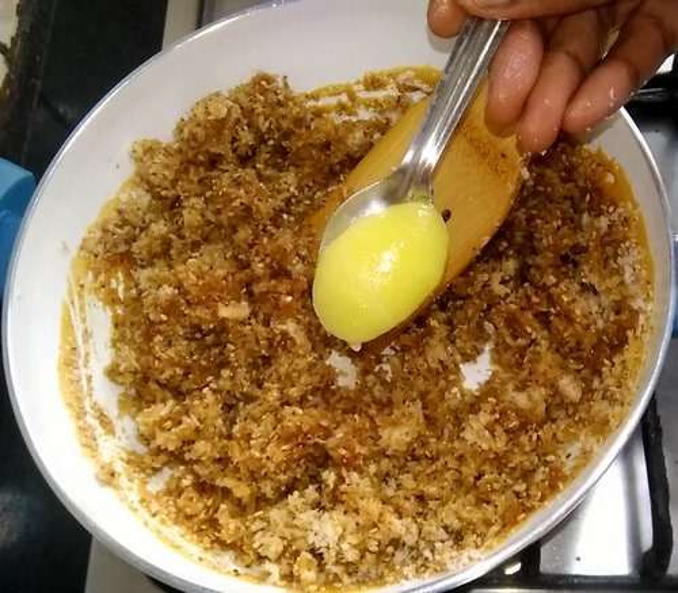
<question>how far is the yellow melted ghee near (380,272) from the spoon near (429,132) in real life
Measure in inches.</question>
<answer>1.7in.</answer>
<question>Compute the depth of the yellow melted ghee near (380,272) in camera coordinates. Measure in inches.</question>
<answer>15.6in.</answer>
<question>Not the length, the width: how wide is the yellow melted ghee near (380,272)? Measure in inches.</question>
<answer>1.1in.</answer>
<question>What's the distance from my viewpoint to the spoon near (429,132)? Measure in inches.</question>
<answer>16.0in.</answer>
